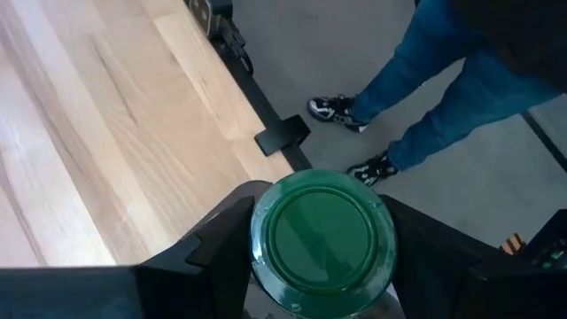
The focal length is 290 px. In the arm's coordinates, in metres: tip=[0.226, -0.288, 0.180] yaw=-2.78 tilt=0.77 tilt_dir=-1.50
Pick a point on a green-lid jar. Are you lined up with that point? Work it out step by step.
Green-lid jar: pixel (322, 238)
Spot straight below the gripper: (312, 212)
Error right in the image ≈ -0.006 m, after correcting for the viewing angle (in raw pixels, the point is right of the landing spot)
Error up in the image ≈ -0.013 m
Image right, in the arm's axes = (cos(yaw), sin(yaw)) = (cos(-2.78), sin(-2.78)) = (-0.935, -0.354)
Image up, in the arm's axes = (-sin(yaw), cos(yaw)) = (0.354, -0.935)
Move = error right × image right + error up × image up = -0.006 × (-0.935, -0.354) + (-0.013) × (0.354, -0.935) = (0.001, 0.014) m
New position = tip + move = (0.226, -0.288) + (0.001, 0.014) = (0.227, -0.274) m
Distance to move = √(0.001² + 0.014²) = 0.014 m
Lined up (within 0.02 m)? 0.014 < 0.02, so yes
